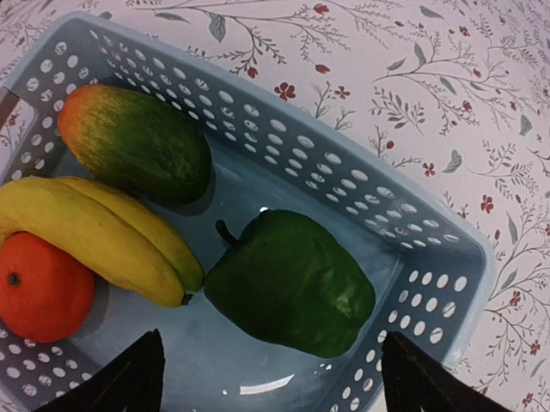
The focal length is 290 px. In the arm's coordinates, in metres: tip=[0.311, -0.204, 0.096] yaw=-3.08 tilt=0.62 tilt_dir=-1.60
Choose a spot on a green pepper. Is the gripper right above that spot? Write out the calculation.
Green pepper: at (285, 282)
Going straight down, the gripper lands at: (269, 328)
Gap right in the image ≈ 0.007 m
Gap up in the image ≈ 0.021 m
Image right, in the arm's axes = (cos(yaw), sin(yaw)) = (cos(-3.08), sin(-3.08)) = (-0.998, -0.062)
Image up, in the arm's axes = (-sin(yaw), cos(yaw)) = (0.062, -0.998)
Move = gap right × image right + gap up × image up = 0.007 × (-0.998, -0.062) + 0.021 × (0.062, -0.998) = (-0.006, -0.021) m
Goal = tip + move = (0.311, -0.204) + (-0.006, -0.021) = (0.305, -0.225) m
Distance to move = √((-0.006)² + (-0.021)²) = 0.022 m
Lined up (within 0.02 m)? 0.022 ≥ 0.02, so no
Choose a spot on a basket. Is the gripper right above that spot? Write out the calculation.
Basket: at (426, 262)
Going straight down, the gripper lands at: (269, 328)
Gap right in the image ≈ 0.099 m
Gap up in the image ≈ 0.026 m
Image right, in the arm's axes = (cos(yaw), sin(yaw)) = (cos(-3.08), sin(-3.08)) = (-0.998, -0.062)
Image up, in the arm's axes = (-sin(yaw), cos(yaw)) = (0.062, -0.998)
Move = gap right × image right + gap up × image up = 0.099 × (-0.998, -0.062) + 0.026 × (0.062, -0.998) = (-0.097, -0.032) m
Goal = tip + move = (0.311, -0.204) + (-0.097, -0.032) = (0.214, -0.236) m
Distance to move = √((-0.097)² + (-0.032)²) = 0.102 m
Lined up (within 0.02 m)? 0.102 ≥ 0.02, so no
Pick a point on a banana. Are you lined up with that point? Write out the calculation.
Banana: at (40, 206)
Going straight down, the gripper lands at: (269, 328)
Gap right in the image ≈ -0.122 m
Gap up in the image ≈ 0.054 m
Image right, in the arm's axes = (cos(yaw), sin(yaw)) = (cos(-3.08), sin(-3.08)) = (-0.998, -0.062)
Image up, in the arm's axes = (-sin(yaw), cos(yaw)) = (0.062, -0.998)
Move = gap right × image right + gap up × image up = -0.122 × (-0.998, -0.062) + 0.054 × (0.062, -0.998) = (0.125, -0.046) m
Goal = tip + move = (0.311, -0.204) + (0.125, -0.046) = (0.436, -0.250) m
Distance to move = √(0.125² + (-0.046)²) = 0.133 m
Lined up (within 0.02 m)? 0.133 ≥ 0.02, so no
